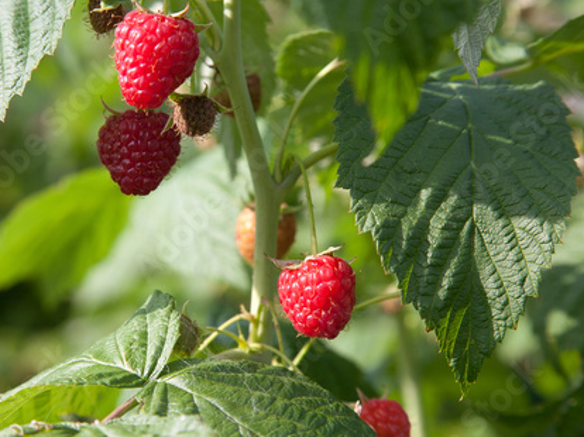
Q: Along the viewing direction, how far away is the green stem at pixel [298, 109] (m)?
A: The camera sees the green stem at pixel [298, 109] at a depth of 0.290 m.
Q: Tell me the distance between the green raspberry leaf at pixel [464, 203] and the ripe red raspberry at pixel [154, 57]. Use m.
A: From the green raspberry leaf at pixel [464, 203] to the ripe red raspberry at pixel [154, 57] it is 0.078 m.
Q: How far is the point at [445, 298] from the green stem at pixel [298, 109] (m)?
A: The straight-line distance between the point at [445, 298] and the green stem at pixel [298, 109] is 0.069 m.
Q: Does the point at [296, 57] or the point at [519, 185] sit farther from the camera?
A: Given the point at [296, 57] and the point at [519, 185], the farther one from the lens is the point at [296, 57].
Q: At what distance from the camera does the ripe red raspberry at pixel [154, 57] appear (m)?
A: The photo places the ripe red raspberry at pixel [154, 57] at a depth of 0.246 m.
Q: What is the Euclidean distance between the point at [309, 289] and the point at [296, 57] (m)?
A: Measured in 3D, the distance from the point at [309, 289] to the point at [296, 57] is 0.091 m.
